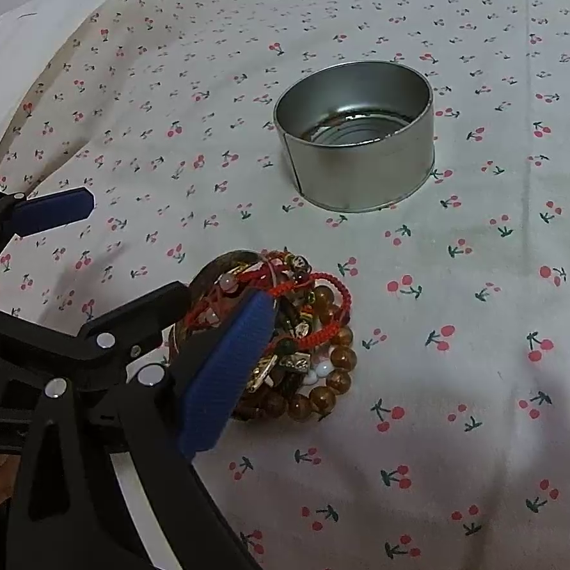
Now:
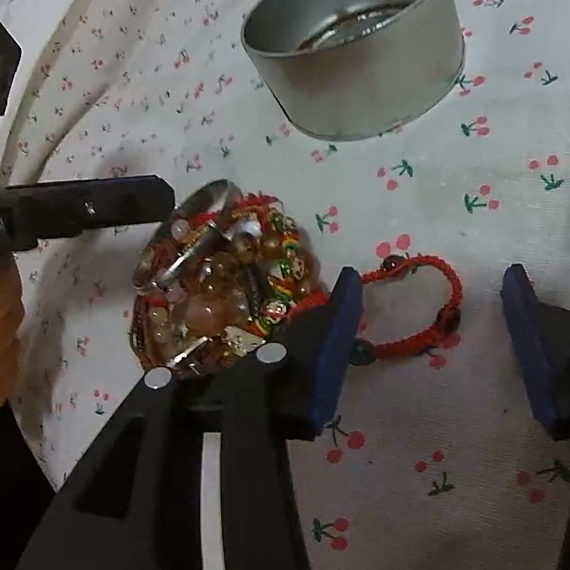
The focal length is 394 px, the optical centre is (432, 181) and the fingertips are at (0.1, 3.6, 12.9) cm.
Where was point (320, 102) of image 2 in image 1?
[336, 183]
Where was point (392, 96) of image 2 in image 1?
[391, 183]
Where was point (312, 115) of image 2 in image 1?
[327, 192]
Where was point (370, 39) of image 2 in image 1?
[388, 141]
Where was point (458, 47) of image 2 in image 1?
[431, 149]
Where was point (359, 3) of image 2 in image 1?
[350, 105]
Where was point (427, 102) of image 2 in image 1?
[413, 187]
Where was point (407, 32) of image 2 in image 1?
[410, 140]
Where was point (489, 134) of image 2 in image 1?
[460, 206]
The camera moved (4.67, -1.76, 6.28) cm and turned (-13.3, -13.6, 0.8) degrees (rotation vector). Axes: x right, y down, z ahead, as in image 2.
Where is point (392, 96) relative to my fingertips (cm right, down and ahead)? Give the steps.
In image 1: (391, 183)
Lens distortion: small
Corrected for the turn = (391, 183) rotated by (13.3, 13.6, -0.8) degrees = (485, 89)
Disparity in x = 485 − 392 = 93 px
Pixels from centre = 485 − 432 = 53 px
Depth = (focal length × move right − pixels from centre × move ahead) ÷ disparity = (394 × 4.67 − 53 × 6.28) ÷ 93 = (1839.98 − 332.84) ÷ 93 = 1507.14 ÷ 93 = 16.2 cm
Right of the camera = (x − centre x) × depth ÷ focal length = (392 − 432) × 16.2 ÷ 394 = -1.6 cm
Down from the camera = (y − centre y) × depth ÷ focal length = (96 − 181) × 16.2 ÷ 394 = -3.5 cm
Offset = (right, down, depth) − fingertips = (-1.6, -3.5, 16.2) − (0.1, 3.6, 12.9) = (-1.7, -7.1, 3.3) cm
Between the fingers? no
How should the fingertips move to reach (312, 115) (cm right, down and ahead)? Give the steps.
In image 1: (327, 192)
Lens distortion: small
Corrected for the turn = (327, 192) rotated by (13.3, 13.6, -0.8) degrees = (422, 101)
Disparity in x = 422 − 312 = 110 px
Pixels from centre = 422 − 432 = -10 px
Depth = (focal length × move right − pixels from centre × move ahead) ÷ disparity = (394 × 4.67 − (-10) × 6.28) ÷ 110 = (1839.98 − (-62.8)) ÷ 110 = 1902.78 ÷ 110 = 17.3 cm
Right of the camera ≈ -5.5 cm
Down from the camera ≈ -3.0 cm
Offset = (right, down, depth) − fingertips = (-5.5, -3.0, 17.3) − (0.1, 3.6, 12.9) = (-5.6, -6.6, 4.4) cm
Between the fingers? no
